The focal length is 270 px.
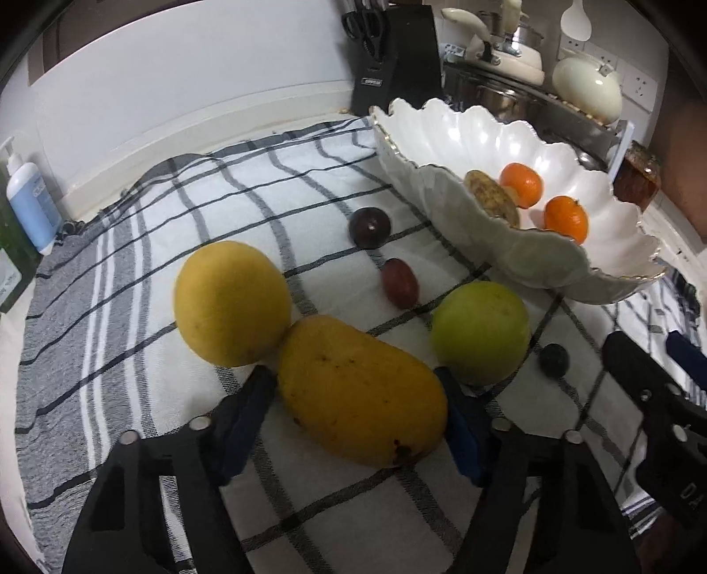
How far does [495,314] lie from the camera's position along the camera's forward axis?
98mm

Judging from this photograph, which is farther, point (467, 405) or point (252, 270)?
point (252, 270)

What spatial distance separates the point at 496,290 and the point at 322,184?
183 millimetres

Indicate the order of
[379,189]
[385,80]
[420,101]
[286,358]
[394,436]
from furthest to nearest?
1. [420,101]
2. [385,80]
3. [379,189]
4. [286,358]
5. [394,436]

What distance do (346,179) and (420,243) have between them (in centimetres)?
10.5

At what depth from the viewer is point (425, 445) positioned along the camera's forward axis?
8.0 cm

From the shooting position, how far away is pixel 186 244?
0.181 meters

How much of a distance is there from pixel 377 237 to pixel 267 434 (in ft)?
0.429

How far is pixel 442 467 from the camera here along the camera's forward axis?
0.098 m

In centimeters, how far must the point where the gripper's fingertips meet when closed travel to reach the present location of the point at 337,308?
3.6

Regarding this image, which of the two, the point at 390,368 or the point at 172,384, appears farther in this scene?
the point at 172,384

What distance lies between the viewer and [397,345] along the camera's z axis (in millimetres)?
136

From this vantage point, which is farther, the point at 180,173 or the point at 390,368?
the point at 180,173

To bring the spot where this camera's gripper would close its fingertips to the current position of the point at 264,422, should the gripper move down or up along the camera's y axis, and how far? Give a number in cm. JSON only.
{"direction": "down", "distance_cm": 2.0}

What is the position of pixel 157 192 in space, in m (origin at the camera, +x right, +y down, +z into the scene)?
(-0.217, -0.121, 0.232)

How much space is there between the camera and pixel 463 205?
11.3cm

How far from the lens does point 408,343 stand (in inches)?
5.37

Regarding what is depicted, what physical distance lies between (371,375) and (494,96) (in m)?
0.550

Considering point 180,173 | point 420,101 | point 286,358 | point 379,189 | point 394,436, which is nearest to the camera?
point 394,436

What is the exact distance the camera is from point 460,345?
10.4 cm

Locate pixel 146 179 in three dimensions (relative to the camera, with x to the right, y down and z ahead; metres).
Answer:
(-0.245, -0.144, 0.235)

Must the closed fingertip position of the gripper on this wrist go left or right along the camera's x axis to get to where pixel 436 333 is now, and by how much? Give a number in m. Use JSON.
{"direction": "right", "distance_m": 0.038}

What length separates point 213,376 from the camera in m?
0.121

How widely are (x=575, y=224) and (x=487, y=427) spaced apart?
19.8 cm

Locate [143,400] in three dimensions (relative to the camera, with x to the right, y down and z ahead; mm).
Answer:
(-112, 54, 108)

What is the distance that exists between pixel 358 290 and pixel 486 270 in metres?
0.091

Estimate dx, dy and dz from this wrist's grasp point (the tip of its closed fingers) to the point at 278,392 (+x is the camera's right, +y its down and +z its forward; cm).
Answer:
(-3.3, 0.8, -1.3)
